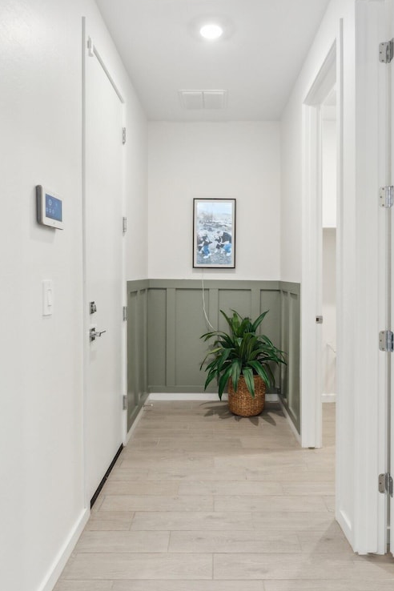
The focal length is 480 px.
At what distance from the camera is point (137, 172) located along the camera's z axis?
143 inches

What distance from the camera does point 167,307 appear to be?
4.27 meters

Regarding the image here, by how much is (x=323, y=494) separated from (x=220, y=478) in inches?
21.9

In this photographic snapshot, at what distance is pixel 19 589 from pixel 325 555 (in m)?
1.17

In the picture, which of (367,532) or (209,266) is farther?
(209,266)

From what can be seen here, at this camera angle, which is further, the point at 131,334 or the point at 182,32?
the point at 131,334

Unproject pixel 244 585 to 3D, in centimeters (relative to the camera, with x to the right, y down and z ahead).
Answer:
(18, 105, 181)

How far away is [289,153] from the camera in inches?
144

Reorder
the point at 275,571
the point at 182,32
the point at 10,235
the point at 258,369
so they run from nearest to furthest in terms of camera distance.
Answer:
1. the point at 10,235
2. the point at 275,571
3. the point at 182,32
4. the point at 258,369

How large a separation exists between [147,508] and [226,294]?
7.18 ft

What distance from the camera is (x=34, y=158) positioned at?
5.14 feet

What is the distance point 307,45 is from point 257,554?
2.67m

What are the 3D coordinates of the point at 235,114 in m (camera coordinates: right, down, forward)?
(0.33, -1.55, 3.98)

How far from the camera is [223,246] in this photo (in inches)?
167

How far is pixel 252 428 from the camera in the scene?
11.7ft

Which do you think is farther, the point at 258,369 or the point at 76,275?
the point at 258,369

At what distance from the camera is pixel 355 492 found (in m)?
1.96

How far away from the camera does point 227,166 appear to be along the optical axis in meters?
4.19

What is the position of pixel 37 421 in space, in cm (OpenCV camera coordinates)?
(-53, 42, 165)

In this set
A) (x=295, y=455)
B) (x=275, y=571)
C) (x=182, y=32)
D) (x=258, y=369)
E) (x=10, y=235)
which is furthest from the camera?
(x=258, y=369)

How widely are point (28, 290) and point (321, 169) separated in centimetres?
213

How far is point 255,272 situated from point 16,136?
3.03 meters

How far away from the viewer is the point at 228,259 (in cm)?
425
